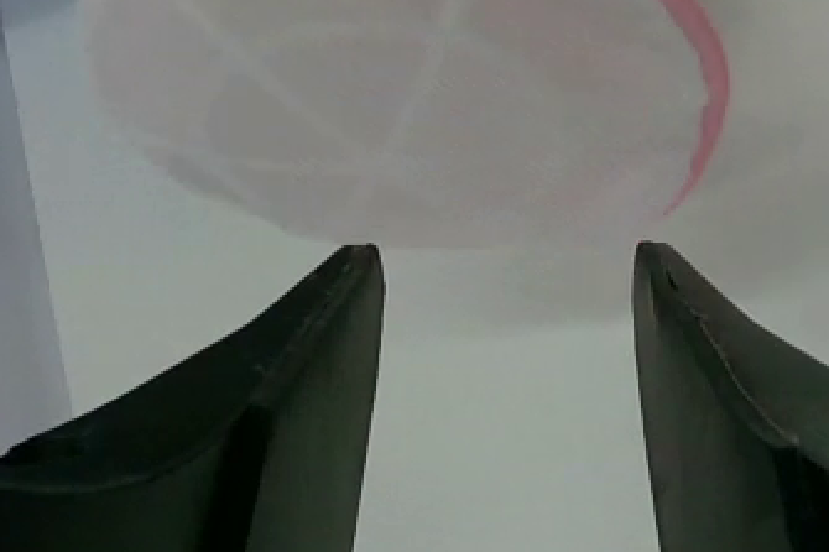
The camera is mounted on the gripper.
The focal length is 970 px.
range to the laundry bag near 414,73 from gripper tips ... 62 millimeters
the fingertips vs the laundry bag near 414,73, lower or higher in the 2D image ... lower
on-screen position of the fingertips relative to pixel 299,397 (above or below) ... above
